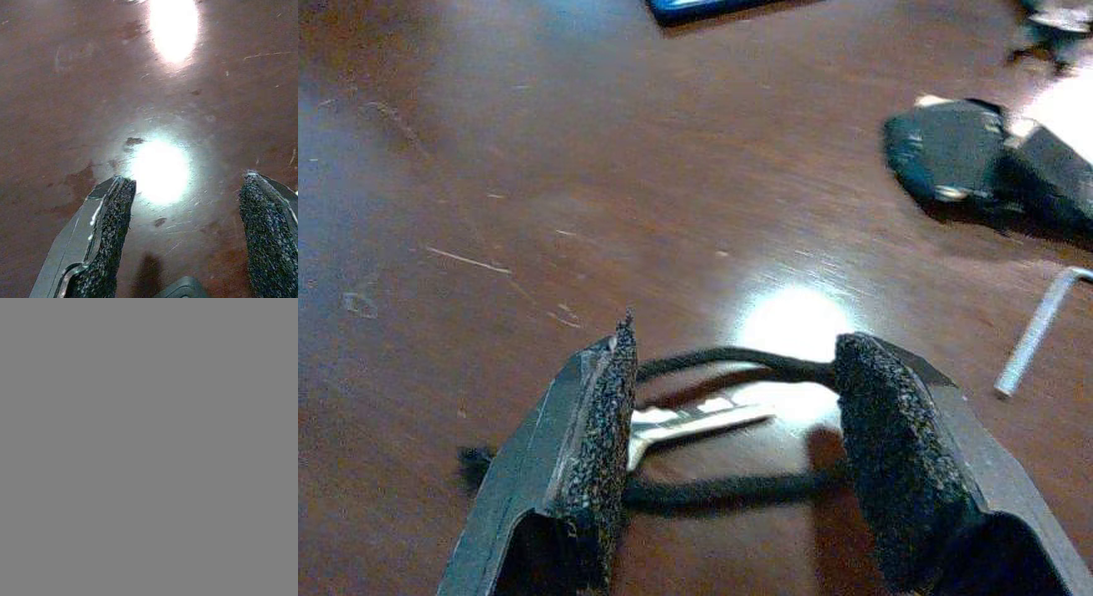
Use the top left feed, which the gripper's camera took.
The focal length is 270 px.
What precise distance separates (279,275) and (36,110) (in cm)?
19.8

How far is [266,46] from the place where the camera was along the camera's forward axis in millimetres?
210

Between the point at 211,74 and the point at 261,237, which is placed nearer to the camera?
the point at 261,237

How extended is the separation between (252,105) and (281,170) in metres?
0.051

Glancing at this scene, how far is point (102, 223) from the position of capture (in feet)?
0.253

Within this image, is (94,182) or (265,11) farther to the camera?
(265,11)

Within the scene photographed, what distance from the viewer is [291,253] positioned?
6.7 centimetres

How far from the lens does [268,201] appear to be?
8.1cm

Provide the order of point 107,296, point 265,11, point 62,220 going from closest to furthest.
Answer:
point 107,296
point 62,220
point 265,11

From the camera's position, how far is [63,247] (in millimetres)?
70

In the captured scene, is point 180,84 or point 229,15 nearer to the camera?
point 180,84

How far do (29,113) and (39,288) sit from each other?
0.575ft

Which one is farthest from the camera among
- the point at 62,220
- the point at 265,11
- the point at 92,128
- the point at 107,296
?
the point at 265,11

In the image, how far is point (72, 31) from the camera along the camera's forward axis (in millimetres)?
274

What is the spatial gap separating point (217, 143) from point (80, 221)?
0.116 meters

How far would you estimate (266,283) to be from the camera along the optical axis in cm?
7.8

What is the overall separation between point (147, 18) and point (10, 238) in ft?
0.727

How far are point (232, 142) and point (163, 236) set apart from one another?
7.3cm

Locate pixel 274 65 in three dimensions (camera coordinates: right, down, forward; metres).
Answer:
(0.095, -0.063, 0.199)

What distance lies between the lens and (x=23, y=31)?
29.1cm

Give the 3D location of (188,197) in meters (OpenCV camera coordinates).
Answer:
(0.023, 0.028, 0.154)

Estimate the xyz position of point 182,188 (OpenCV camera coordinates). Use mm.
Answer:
(19, 23, 158)

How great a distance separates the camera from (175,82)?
204 millimetres
